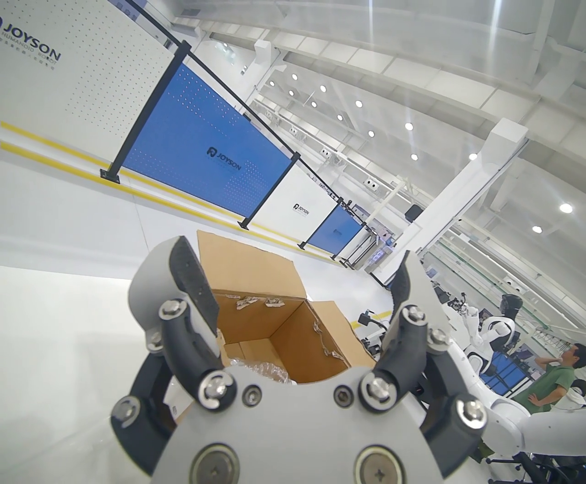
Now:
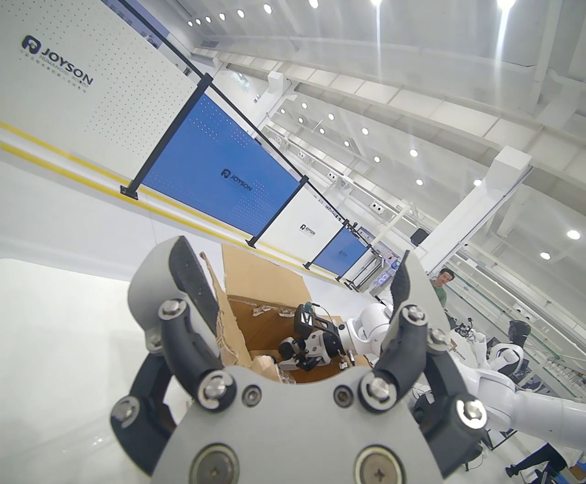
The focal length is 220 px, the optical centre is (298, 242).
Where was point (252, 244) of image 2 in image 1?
[244, 226]
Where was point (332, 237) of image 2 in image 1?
[326, 215]
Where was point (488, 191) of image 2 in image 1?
[483, 165]
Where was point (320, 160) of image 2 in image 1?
[313, 136]
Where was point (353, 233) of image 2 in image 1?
[347, 211]
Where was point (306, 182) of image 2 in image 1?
[297, 159]
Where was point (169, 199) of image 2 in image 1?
[154, 182]
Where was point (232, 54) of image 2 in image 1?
[215, 22]
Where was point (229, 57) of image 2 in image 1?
[212, 25]
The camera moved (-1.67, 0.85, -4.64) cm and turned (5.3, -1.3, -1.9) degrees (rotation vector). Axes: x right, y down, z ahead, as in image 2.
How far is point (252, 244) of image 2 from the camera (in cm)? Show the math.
Match in image 1: (244, 226)
Lens distortion: small
With the camera's turn undone = (244, 226) rotated by (-5.3, 1.3, 1.9) degrees = (250, 245)
Parallax in x = 250 - 252 = -2 px, too small to triangulate
Depth: about 288.9 cm
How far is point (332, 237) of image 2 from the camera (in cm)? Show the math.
Match in image 1: (326, 215)
Lens distortion: small
With the camera's turn undone = (326, 215) rotated by (-5.3, 1.3, 1.9) degrees = (331, 236)
Parallax in x = 331 - 332 = -1 px, too small to triangulate
Depth: about 384.2 cm
